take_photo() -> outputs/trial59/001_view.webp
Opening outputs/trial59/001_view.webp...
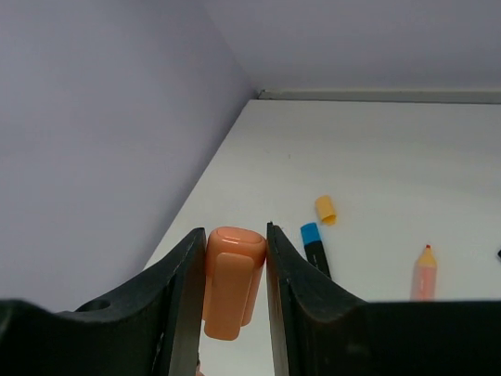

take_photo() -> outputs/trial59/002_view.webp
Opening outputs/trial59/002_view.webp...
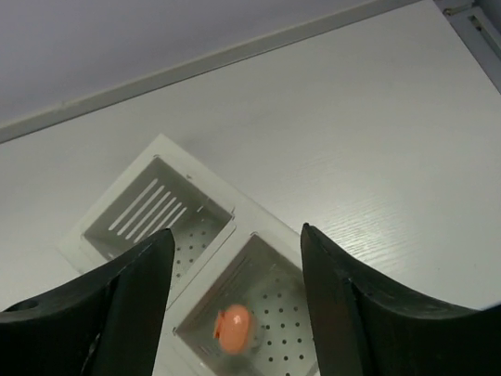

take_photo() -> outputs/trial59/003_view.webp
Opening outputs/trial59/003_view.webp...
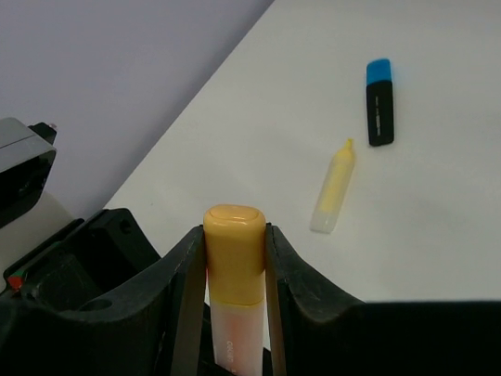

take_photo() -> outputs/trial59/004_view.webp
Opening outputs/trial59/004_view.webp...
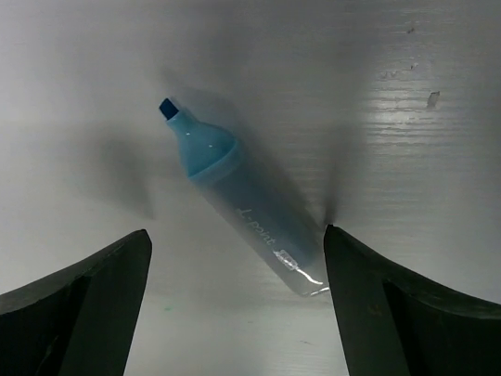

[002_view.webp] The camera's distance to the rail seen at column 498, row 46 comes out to 41.3 centimeters.
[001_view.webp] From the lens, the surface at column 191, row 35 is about 69.9 centimeters away.
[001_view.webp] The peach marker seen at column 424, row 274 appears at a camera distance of 42.4 centimeters.
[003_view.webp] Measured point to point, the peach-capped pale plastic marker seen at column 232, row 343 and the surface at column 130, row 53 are 50.4 centimeters apart.
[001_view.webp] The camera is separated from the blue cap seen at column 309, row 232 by 52.9 centimeters.
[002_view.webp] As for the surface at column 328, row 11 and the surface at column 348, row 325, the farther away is the surface at column 328, row 11.
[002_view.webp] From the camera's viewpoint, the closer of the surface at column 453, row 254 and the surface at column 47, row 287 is the surface at column 453, row 254.
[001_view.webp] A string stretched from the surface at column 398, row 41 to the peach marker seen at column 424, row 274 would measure 35.4 centimeters.
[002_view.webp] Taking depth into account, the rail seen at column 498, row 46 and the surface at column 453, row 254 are 26.0 centimeters apart.
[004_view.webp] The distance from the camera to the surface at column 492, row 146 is 13.1 centimeters.
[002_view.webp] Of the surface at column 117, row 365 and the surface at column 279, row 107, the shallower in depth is the surface at column 117, row 365.
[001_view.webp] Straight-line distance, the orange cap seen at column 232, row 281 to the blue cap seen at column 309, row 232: 40.1 centimeters.
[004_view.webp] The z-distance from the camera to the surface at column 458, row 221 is 15.2 centimeters.
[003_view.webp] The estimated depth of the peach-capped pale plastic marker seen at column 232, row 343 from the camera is 16.1 centimeters.
